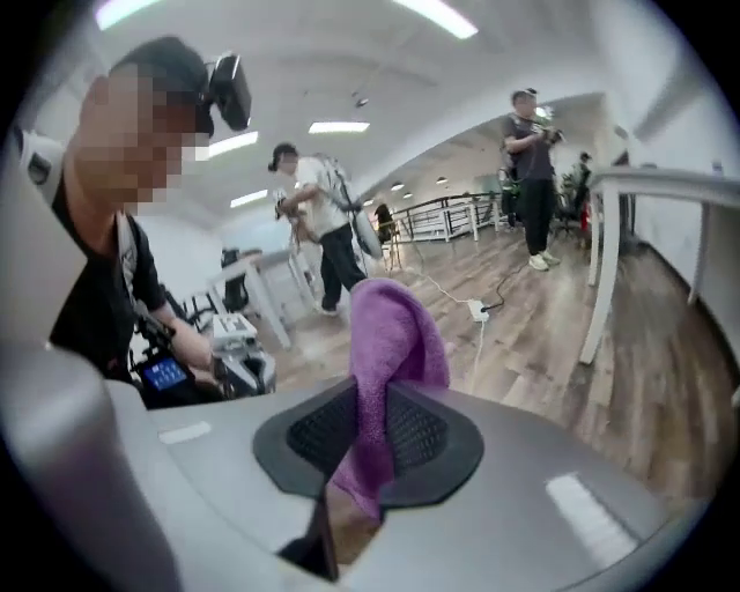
Seen from the camera, which is farther off, the point at (248, 356) or the point at (359, 394)?
the point at (248, 356)
Which is nearest the camera out of the point at (530, 309) and the point at (505, 352)?
the point at (505, 352)
Where along the depth axis is the point at (511, 334), counting from the camera?
76.6 cm
Please give distance of the point at (359, 394) from the point at (530, 309).
124.4 cm
Is the point at (511, 332) nearer to the point the photo was taken from than the point at (465, 231)? Return a boolean.
true
Please give distance of the point at (511, 332) from the point at (505, 352).
15.9 cm
